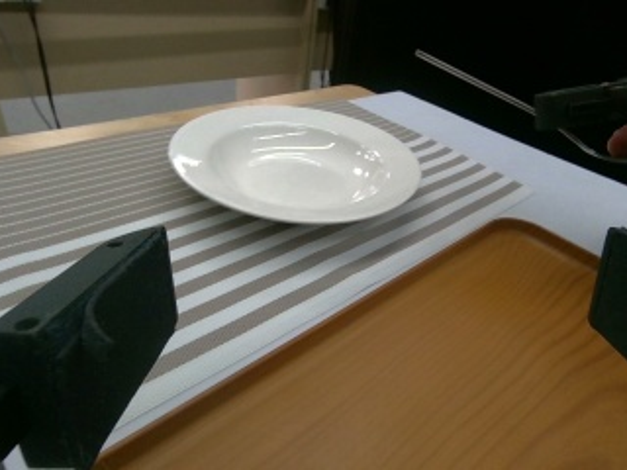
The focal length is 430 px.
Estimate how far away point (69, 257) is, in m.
0.277
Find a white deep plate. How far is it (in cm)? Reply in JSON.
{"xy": [292, 163], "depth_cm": 41.3}
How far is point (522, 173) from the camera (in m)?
0.483
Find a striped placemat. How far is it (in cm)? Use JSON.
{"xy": [38, 204], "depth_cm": 31.6}
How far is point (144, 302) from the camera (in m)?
0.080
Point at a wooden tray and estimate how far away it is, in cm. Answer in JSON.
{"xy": [463, 375], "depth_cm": 23.9}
